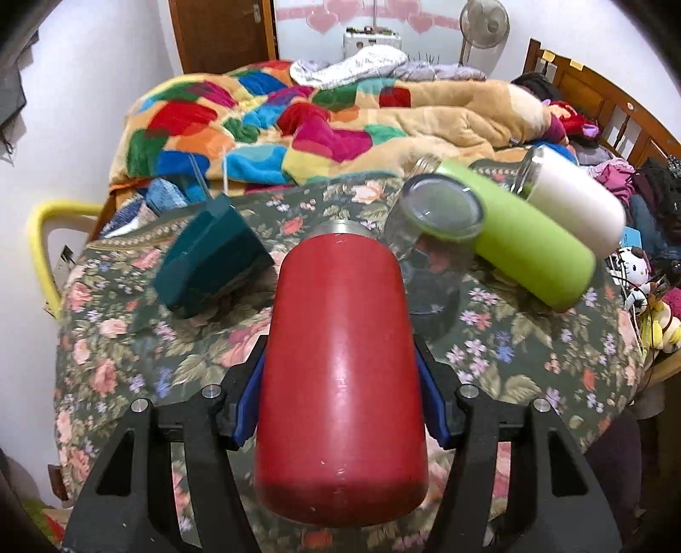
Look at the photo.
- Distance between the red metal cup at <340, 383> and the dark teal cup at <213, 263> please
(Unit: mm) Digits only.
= 127
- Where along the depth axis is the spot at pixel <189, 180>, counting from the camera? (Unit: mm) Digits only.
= 405
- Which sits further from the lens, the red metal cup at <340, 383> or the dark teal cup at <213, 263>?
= dark teal cup
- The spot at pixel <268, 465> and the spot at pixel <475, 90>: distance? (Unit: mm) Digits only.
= 750
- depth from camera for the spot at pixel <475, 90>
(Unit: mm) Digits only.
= 470
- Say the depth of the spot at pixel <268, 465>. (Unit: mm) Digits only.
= 63
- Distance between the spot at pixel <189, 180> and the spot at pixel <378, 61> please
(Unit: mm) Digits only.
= 699
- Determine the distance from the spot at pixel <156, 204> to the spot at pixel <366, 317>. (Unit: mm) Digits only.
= 500
